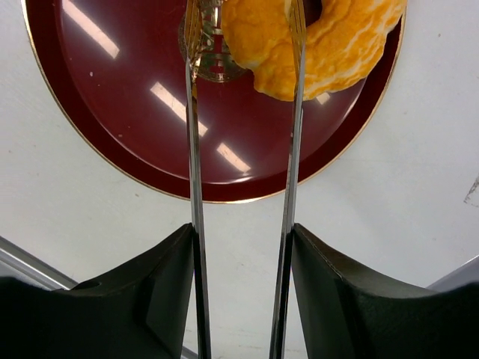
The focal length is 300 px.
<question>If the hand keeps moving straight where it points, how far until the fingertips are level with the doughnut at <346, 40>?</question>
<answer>Around 141 mm forward.</answer>
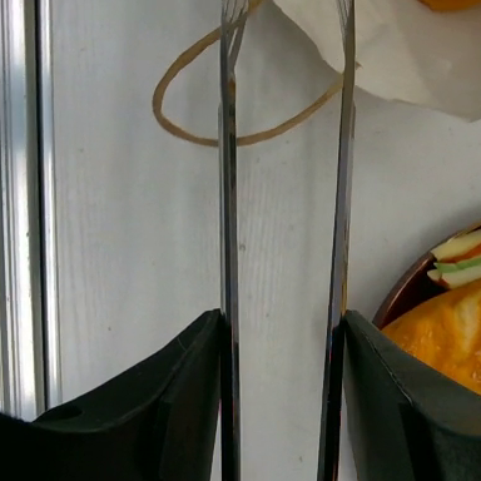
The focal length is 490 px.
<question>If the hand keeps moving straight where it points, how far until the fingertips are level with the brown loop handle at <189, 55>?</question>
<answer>Around 204 mm forward.</answer>
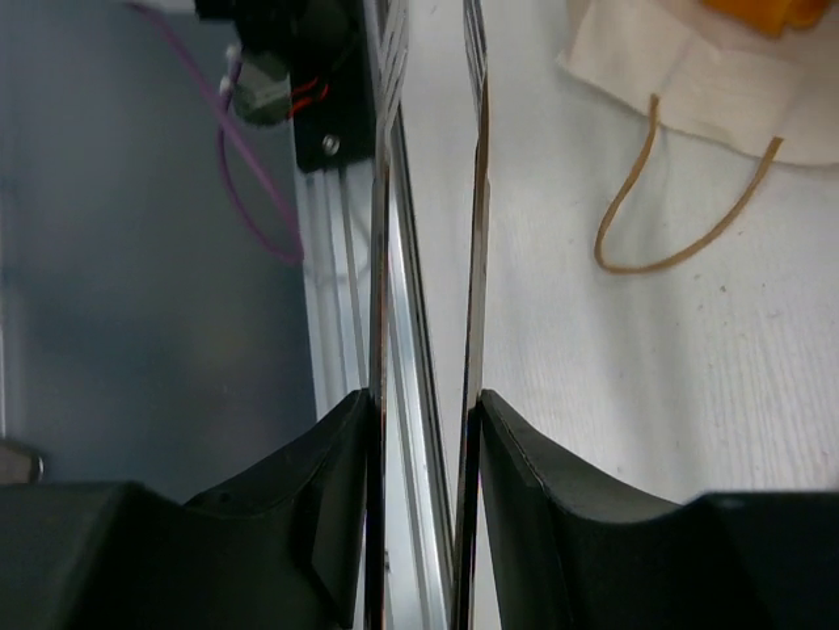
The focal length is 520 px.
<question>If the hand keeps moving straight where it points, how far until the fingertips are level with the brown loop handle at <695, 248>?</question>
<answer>Around 145 mm forward.</answer>
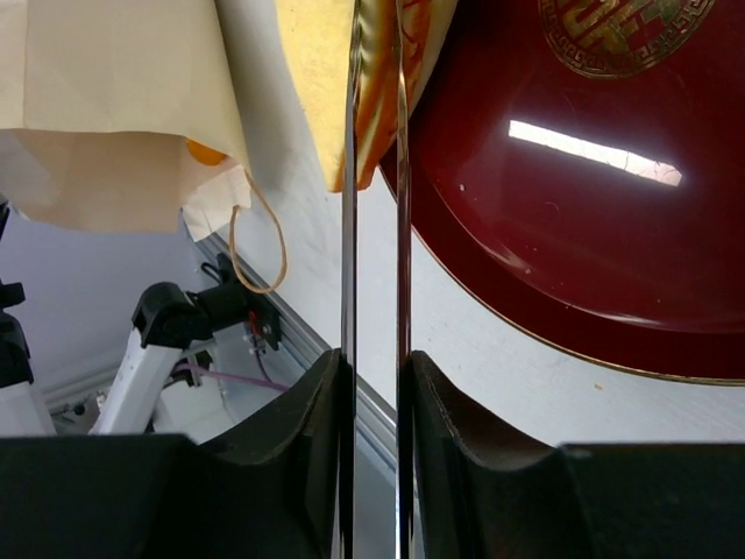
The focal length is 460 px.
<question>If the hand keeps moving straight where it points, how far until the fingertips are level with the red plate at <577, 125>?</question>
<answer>Around 96 mm forward.</answer>
